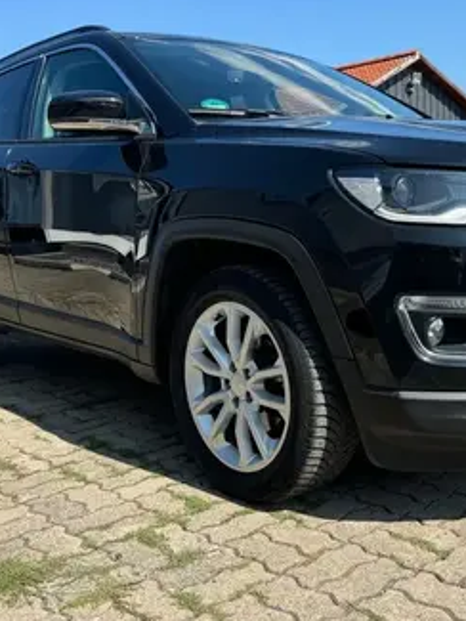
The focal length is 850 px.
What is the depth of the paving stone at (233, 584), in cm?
239.5
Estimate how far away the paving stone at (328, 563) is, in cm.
248.8
